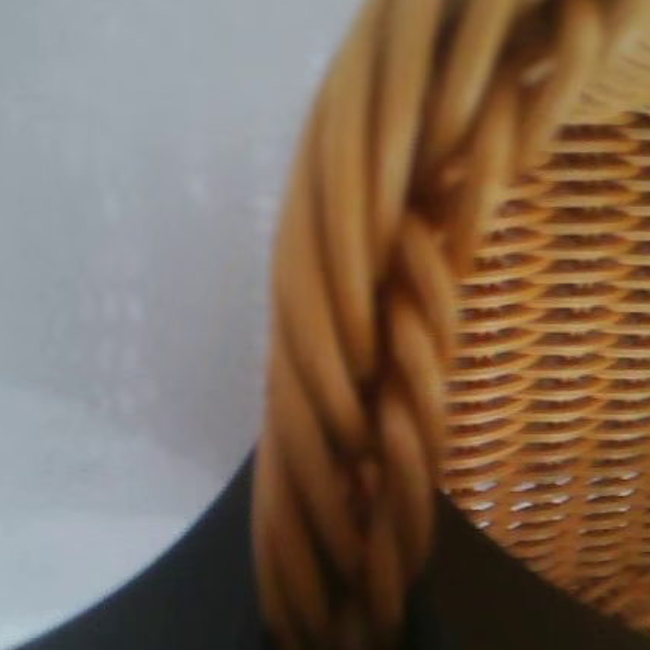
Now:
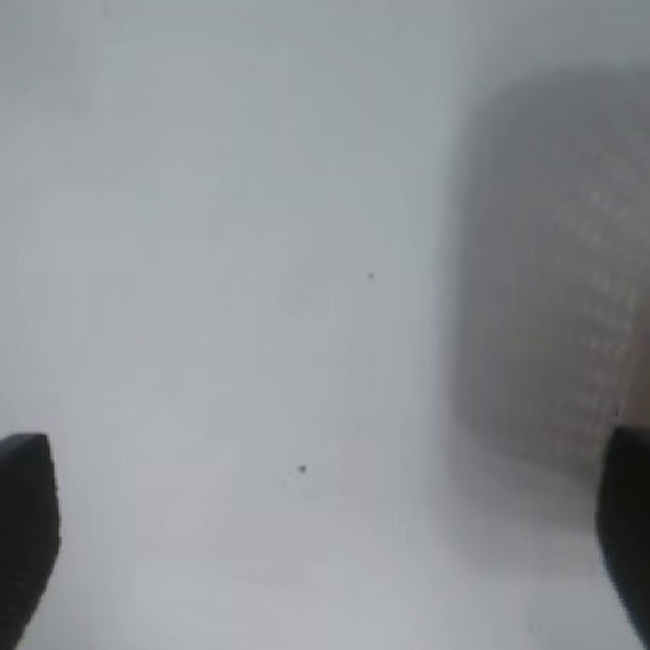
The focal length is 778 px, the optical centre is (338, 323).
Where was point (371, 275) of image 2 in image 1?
out of view
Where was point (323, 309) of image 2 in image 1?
out of view
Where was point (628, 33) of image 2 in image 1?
out of view
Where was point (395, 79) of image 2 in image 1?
out of view
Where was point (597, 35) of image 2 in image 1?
out of view
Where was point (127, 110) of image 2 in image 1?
out of view
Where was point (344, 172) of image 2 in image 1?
out of view
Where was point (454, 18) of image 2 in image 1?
out of view
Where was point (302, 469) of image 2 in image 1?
out of view
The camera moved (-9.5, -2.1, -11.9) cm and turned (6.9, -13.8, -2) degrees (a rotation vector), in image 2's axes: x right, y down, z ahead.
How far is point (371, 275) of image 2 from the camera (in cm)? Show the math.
Same point in image 1: out of view, so can't triangulate
Depth by eye ≈ 28.1 cm
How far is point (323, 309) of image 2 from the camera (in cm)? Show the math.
Same point in image 1: out of view, so can't triangulate
Depth by eye ≈ 28.3 cm
